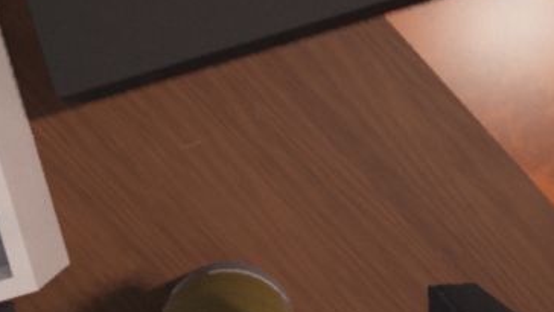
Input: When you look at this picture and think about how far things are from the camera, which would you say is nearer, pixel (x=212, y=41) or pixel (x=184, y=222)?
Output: Pixel (x=212, y=41)
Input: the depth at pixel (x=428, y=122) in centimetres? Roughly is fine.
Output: 29 cm
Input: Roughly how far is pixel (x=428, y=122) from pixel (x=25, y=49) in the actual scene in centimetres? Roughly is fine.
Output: 20 cm
